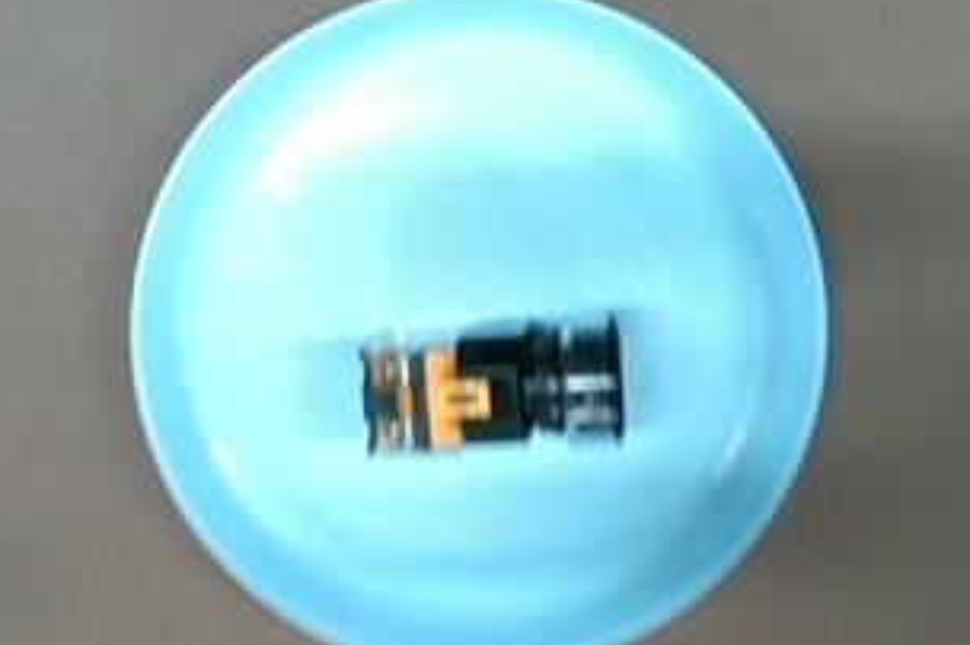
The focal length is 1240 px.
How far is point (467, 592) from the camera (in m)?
0.360
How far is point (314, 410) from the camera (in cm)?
34.9
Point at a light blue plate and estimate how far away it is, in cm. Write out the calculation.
Location: (448, 158)
Endpoints: (132, 330), (824, 330)
Apparent span = 824 - 132 = 692 px
True span: about 18.4 cm
Distance = focal length * true span / apparent span = 1240 * 18.4 / 692 = 33.0 cm
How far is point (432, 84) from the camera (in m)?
0.327
